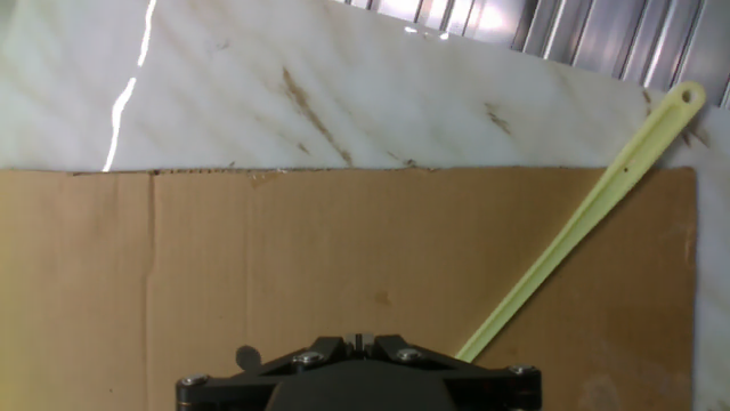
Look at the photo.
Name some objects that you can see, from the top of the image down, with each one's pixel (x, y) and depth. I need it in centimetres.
1. yellow-green plastic handle: [683, 101], 39.3 cm
2. brown cardboard sheet: [115, 289], 43.0 cm

